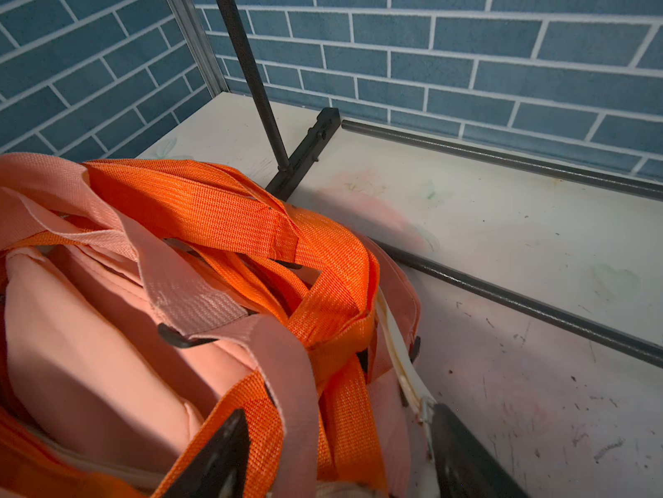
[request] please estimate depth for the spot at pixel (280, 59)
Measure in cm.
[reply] 53.4 cm
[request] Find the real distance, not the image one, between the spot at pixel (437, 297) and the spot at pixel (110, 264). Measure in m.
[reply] 0.280 m
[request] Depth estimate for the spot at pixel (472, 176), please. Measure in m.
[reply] 0.372 m
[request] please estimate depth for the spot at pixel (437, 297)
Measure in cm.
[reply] 28.0 cm
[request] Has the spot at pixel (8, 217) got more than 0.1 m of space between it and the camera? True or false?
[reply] True
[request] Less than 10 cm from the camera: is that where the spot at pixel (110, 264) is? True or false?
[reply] False
